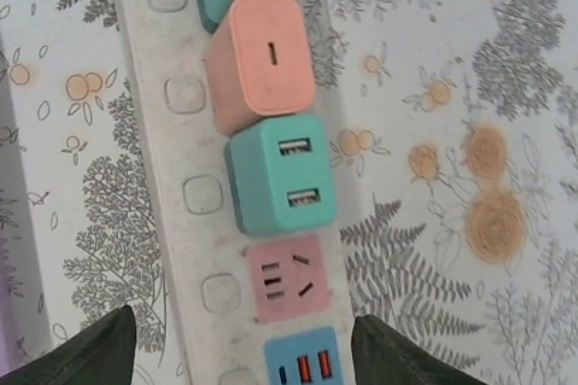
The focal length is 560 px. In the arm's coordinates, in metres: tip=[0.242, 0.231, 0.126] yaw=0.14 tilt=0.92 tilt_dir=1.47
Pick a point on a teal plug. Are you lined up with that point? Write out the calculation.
Teal plug: pixel (283, 188)
Where the gripper would land if lowered vertically: (186, 301)
Offset right in the image ≈ 0.025 m
Offset up in the image ≈ 0.042 m
Image right, in the arm's axes = (cos(yaw), sin(yaw)) = (cos(0.14), sin(0.14)) = (0.990, 0.140)
Image up, in the arm's axes = (-sin(yaw), cos(yaw)) = (-0.140, 0.990)
Move = offset right × image right + offset up × image up = 0.025 × (0.990, 0.140) + 0.042 × (-0.140, 0.990) = (0.019, 0.045) m
New position = tip + move = (0.242, 0.231) + (0.019, 0.045) = (0.261, 0.276) m
Distance to move = √(0.019² + 0.045²) = 0.049 m
Lined up (within 0.02 m)? 0.049 ≥ 0.02, so no
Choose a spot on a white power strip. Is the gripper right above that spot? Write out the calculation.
White power strip: pixel (205, 247)
Where the gripper would land if lowered vertically: (186, 301)
Offset right in the image ≈ 0.008 m
Offset up in the image ≈ 0.022 m
Image right, in the arm's axes = (cos(yaw), sin(yaw)) = (cos(0.14), sin(0.14)) = (0.990, 0.140)
Image up, in the arm's axes = (-sin(yaw), cos(yaw)) = (-0.140, 0.990)
Move = offset right × image right + offset up × image up = 0.008 × (0.990, 0.140) + 0.022 × (-0.140, 0.990) = (0.005, 0.023) m
New position = tip + move = (0.242, 0.231) + (0.005, 0.023) = (0.247, 0.254) m
Distance to move = √(0.005² + 0.023²) = 0.024 m
Lined up (within 0.02 m)? 0.024 ≥ 0.02, so no
